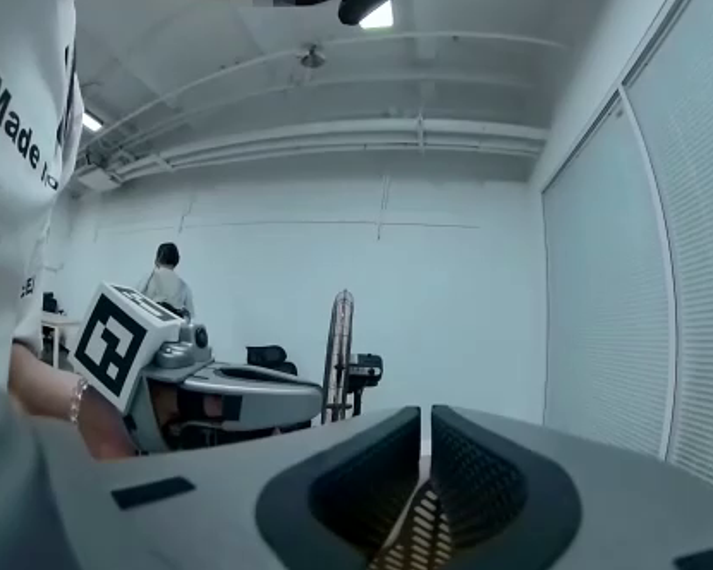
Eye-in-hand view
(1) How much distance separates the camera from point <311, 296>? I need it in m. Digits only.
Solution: 2.45
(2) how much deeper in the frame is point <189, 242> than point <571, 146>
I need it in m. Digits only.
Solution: 1.95
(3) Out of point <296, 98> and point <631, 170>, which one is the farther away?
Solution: point <296, 98>
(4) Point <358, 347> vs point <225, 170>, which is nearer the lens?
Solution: point <358, 347>
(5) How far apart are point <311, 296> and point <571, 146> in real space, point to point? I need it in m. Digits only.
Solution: 2.39
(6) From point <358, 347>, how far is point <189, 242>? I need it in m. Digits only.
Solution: 2.49
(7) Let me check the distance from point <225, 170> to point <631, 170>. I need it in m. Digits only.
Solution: 3.96
